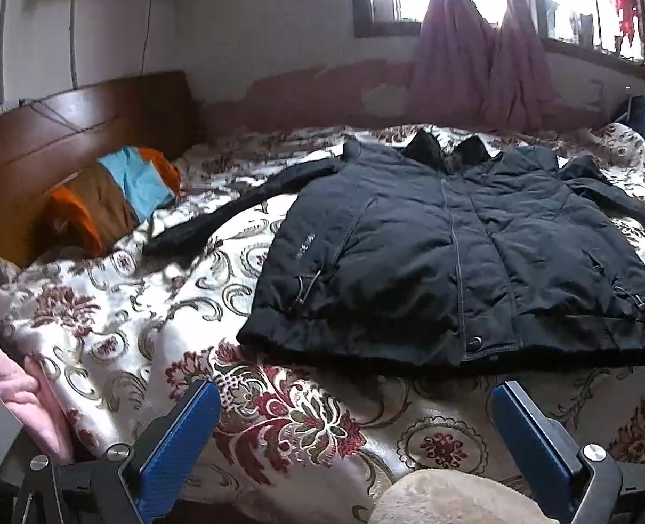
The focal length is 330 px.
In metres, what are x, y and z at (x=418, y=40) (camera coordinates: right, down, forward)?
(0.386, -0.989, 1.163)

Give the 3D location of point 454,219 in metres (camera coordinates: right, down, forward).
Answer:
(0.178, -0.060, 0.421)

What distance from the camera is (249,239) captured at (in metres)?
0.450

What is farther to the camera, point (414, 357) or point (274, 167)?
point (274, 167)

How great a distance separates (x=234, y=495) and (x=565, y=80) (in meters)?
1.807

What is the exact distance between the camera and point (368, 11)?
1.149 meters

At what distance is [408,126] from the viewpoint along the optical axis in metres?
1.137

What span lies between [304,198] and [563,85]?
4.843 ft

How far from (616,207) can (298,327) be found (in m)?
0.617

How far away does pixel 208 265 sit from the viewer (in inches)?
16.03

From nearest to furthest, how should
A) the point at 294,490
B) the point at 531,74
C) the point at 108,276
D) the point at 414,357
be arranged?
the point at 294,490 → the point at 414,357 → the point at 108,276 → the point at 531,74

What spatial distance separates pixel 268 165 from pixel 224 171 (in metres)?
0.189

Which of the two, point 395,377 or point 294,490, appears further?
point 395,377

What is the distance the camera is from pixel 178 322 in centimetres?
33.4

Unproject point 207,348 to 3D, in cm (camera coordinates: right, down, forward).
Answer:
(-11.5, 8.3, 30.3)

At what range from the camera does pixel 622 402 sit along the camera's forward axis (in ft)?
0.648

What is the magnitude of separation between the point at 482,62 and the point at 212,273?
4.560 feet

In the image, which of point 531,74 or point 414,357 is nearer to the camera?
point 414,357

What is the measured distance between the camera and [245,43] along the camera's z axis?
4.239 ft

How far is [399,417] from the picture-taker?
0.258 meters

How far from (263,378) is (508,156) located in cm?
66.7

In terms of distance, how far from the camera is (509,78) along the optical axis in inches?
43.00

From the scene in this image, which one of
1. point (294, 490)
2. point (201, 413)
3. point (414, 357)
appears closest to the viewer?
point (201, 413)
